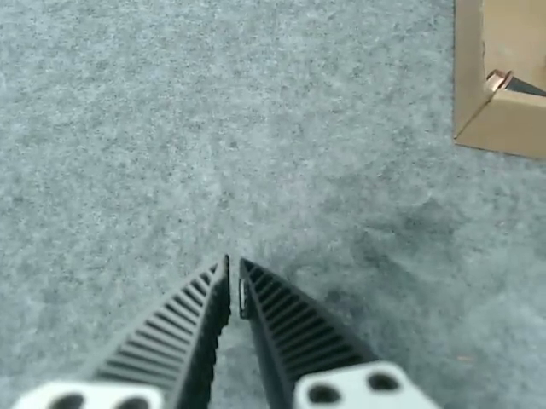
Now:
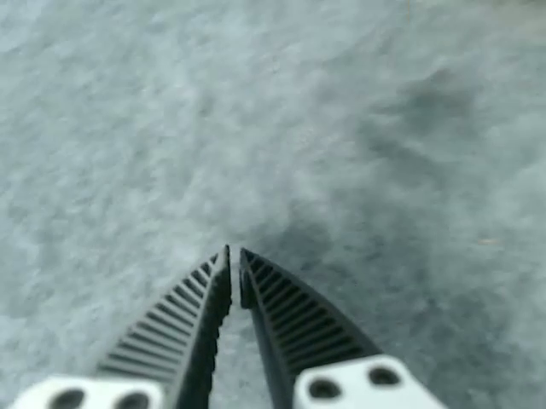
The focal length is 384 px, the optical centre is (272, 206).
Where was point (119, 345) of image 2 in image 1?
on the gripper
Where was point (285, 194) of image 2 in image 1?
hidden
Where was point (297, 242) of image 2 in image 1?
hidden
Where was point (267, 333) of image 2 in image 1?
on the gripper
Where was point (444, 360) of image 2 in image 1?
out of view
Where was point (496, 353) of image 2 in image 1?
out of view
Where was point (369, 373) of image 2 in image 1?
on the gripper
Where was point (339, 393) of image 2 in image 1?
on the gripper
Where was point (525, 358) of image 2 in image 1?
out of view
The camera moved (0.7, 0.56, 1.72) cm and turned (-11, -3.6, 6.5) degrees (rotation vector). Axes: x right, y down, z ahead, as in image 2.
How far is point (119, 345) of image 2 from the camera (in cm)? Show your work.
Same point in image 1: it moves with the camera, so can't triangulate
Depth ≈ 8.6 cm
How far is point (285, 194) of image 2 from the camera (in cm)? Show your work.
Same point in image 1: hidden, so can't triangulate
Depth ≈ 15.8 cm
